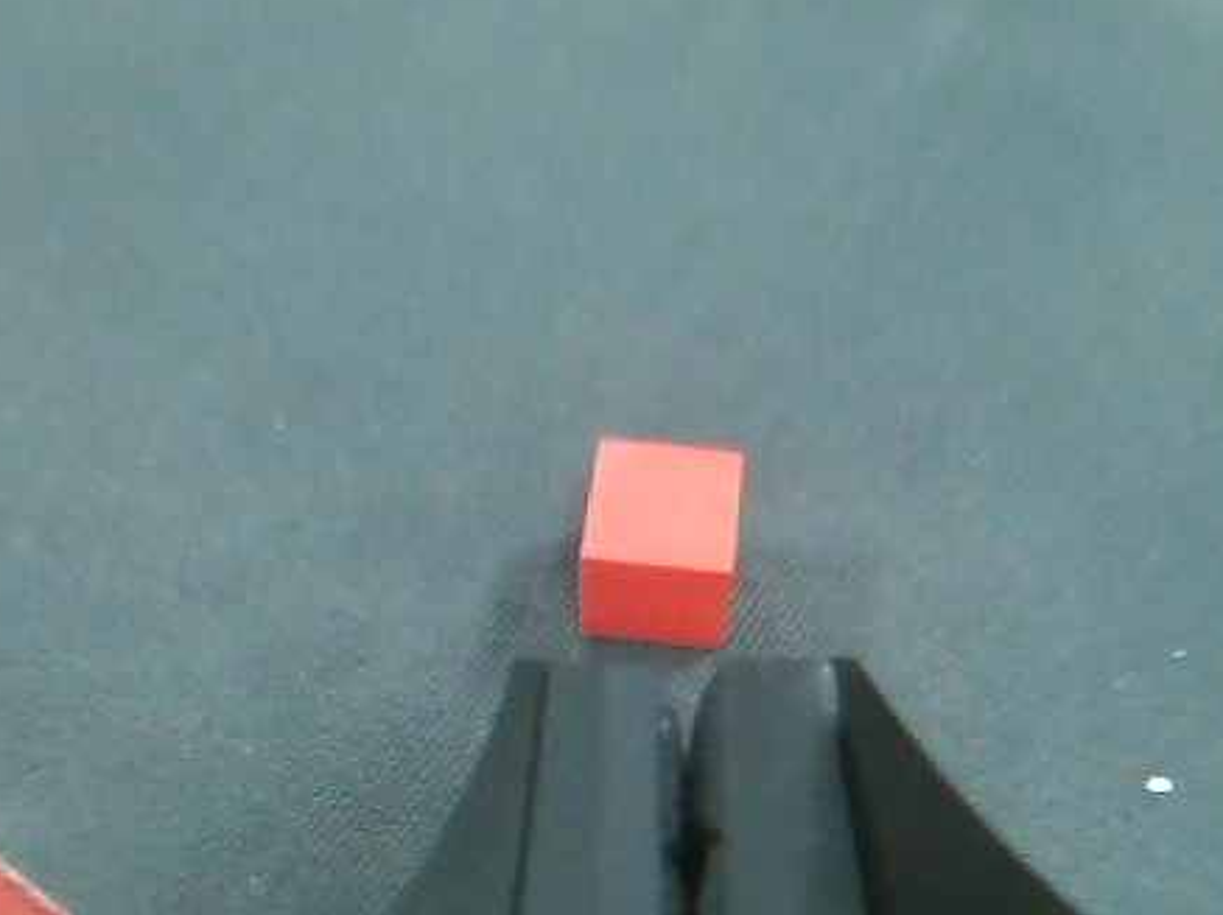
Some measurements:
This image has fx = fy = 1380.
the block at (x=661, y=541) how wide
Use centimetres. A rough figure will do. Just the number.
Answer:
3
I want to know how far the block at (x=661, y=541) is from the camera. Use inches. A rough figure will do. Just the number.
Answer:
12
